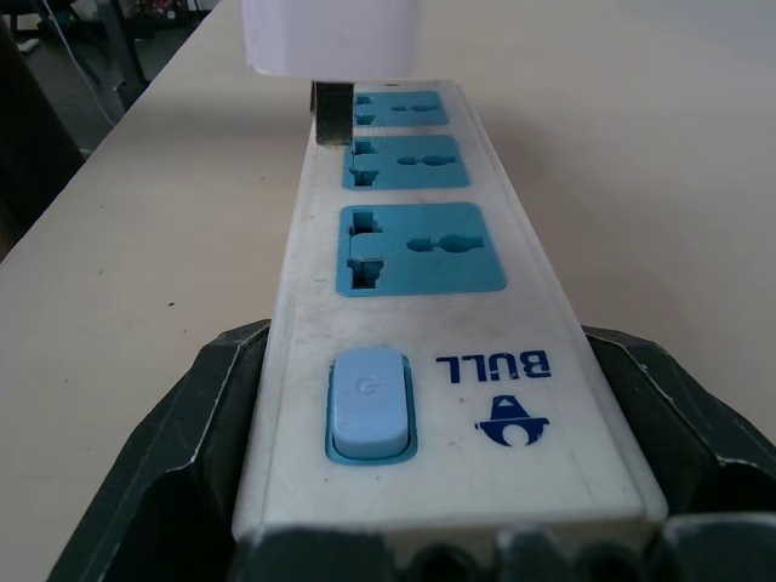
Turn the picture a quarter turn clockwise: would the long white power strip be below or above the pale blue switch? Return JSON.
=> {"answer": "below"}
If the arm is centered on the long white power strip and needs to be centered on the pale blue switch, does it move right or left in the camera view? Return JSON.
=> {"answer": "left"}
